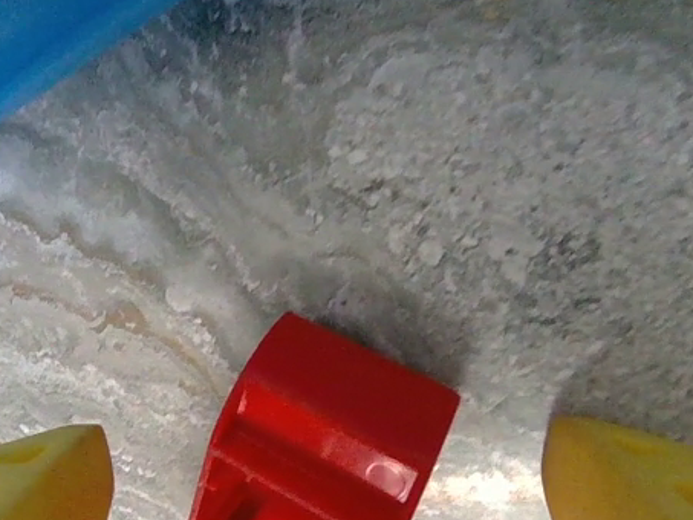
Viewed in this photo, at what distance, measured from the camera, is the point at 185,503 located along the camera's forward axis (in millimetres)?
132

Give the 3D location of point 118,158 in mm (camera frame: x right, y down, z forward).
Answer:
(-43, -19, 111)

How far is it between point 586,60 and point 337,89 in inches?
1.41

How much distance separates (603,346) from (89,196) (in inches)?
3.78

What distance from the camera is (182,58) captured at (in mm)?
100

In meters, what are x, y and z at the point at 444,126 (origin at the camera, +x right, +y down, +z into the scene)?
(0.014, -0.020, 0.088)

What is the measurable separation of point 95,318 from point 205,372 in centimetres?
2.8

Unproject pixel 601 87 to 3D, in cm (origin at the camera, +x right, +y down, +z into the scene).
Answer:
(3.4, -2.3, 7.9)

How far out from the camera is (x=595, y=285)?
8.7 cm

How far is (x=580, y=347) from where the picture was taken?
91 mm

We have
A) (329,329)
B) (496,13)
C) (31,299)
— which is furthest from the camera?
(31,299)

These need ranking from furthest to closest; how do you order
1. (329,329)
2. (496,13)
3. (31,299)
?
(31,299) > (329,329) > (496,13)

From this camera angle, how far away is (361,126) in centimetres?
9.2

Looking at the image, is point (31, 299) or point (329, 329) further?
point (31, 299)

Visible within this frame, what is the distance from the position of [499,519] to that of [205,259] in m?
0.069

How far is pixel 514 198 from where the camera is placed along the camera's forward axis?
0.288ft

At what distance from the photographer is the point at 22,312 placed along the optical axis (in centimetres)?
13.3

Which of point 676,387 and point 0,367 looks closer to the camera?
point 676,387

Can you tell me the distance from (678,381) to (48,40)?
0.320ft

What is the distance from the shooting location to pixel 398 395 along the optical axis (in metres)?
0.093

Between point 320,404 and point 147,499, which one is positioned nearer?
point 320,404

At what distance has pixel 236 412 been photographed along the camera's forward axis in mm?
93

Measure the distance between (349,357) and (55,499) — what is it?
4.5 centimetres
